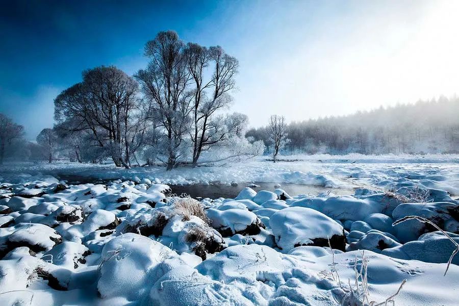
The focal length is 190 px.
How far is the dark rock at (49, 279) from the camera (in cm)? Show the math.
Opposite edges: (37, 268), (64, 290)
Physical size: about 38.2 cm
Size in the image = sqrt((64 - 37)^2 + (290 - 268)^2) = 35 px
Distance from the camera = focal length * physical size / size in the image = 190 * 38.2 / 35 = 207.4 cm
